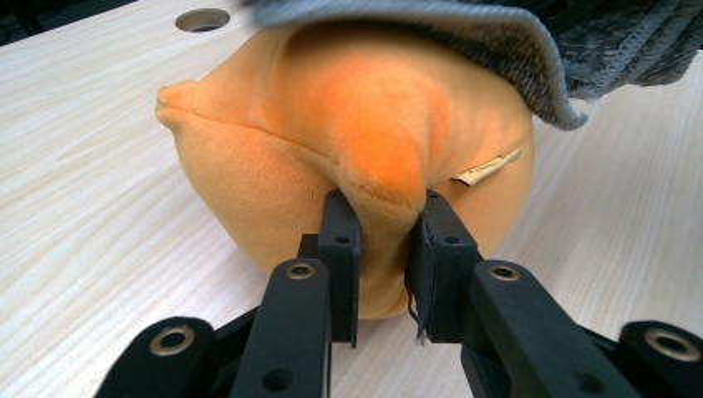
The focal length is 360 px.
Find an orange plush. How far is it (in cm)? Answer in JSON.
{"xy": [345, 106], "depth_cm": 10.7}
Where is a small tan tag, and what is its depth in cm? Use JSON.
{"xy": [491, 166], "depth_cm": 10.6}
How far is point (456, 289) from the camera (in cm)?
7.7
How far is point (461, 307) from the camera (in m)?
0.077
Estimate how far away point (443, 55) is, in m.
0.102
